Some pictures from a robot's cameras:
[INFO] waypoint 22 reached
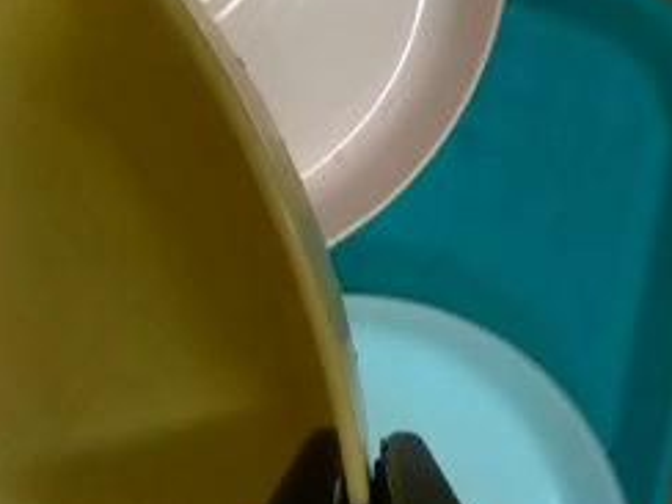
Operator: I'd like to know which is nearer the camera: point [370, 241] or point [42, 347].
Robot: point [42, 347]
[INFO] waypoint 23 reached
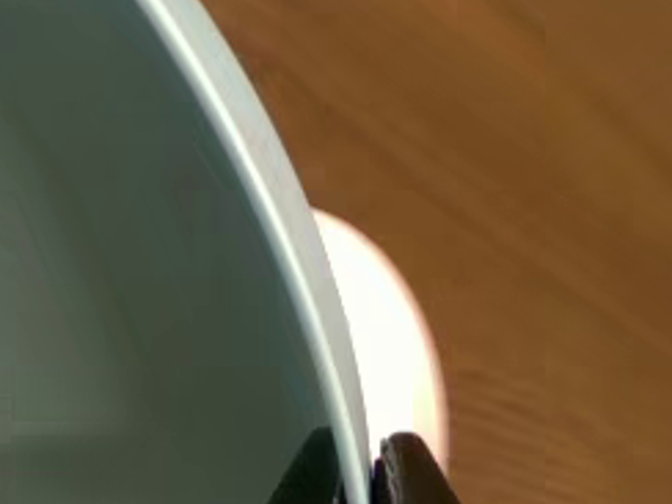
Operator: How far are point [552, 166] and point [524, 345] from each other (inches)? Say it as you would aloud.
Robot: five inches
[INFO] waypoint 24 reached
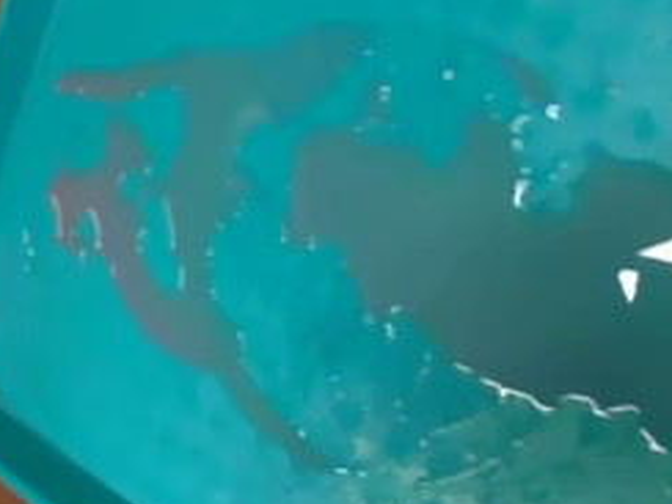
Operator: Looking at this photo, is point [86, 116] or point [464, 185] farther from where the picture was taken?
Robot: point [86, 116]
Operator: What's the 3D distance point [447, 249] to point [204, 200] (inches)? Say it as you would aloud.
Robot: four inches
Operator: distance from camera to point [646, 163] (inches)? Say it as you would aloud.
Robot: ten inches
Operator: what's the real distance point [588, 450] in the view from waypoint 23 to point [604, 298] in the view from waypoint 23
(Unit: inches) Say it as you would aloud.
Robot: four inches
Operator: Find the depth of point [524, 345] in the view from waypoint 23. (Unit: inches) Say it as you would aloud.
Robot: twenty-two inches
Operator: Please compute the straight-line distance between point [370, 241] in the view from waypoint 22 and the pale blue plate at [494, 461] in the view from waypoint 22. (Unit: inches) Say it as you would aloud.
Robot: three inches
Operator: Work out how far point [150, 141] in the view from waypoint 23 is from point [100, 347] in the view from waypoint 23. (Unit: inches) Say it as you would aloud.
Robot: one inch
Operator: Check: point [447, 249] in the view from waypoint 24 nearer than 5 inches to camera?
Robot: no
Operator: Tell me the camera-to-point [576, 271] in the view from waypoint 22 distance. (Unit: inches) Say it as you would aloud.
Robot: eleven inches
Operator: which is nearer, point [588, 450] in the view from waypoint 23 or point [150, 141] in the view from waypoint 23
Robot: point [150, 141] in the view from waypoint 23
